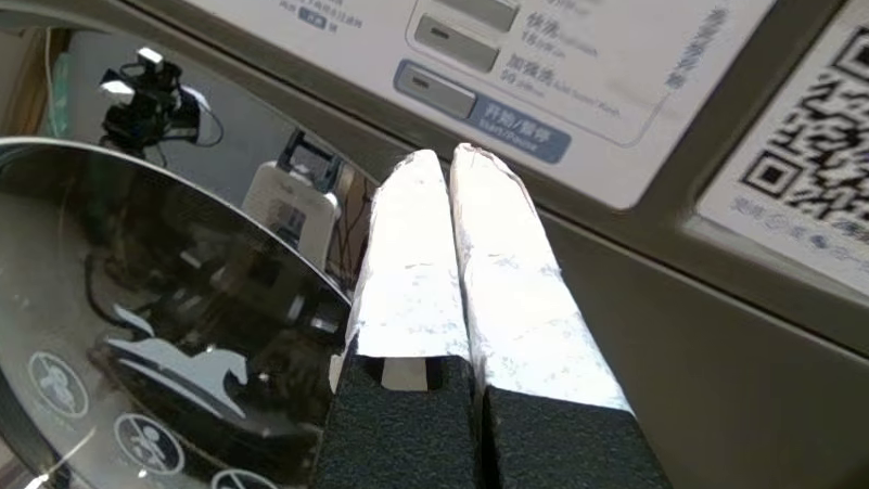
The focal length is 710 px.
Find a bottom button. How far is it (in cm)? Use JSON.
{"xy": [438, 91], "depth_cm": 24.6}
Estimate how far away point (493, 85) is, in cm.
23.7
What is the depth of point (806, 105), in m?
0.209
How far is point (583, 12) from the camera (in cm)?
21.5
